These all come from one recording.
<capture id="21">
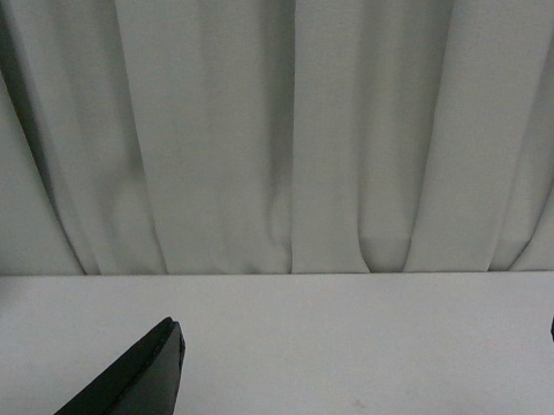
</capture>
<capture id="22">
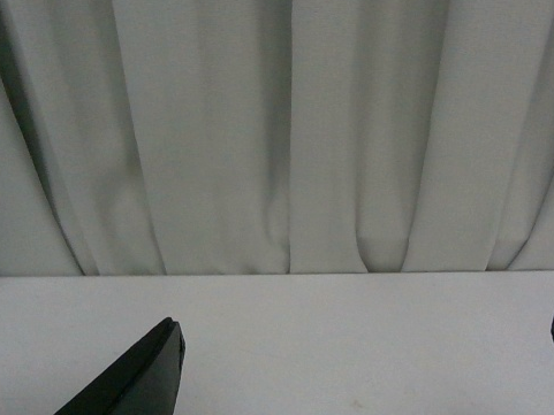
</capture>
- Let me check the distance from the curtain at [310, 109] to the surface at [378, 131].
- 73 millimetres
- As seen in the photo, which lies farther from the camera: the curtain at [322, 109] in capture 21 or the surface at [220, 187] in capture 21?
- the surface at [220, 187] in capture 21
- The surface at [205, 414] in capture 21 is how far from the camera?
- 383 millimetres
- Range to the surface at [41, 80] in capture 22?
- 408 millimetres
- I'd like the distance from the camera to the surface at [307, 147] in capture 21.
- 413 millimetres
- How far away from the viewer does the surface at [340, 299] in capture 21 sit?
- 495 millimetres
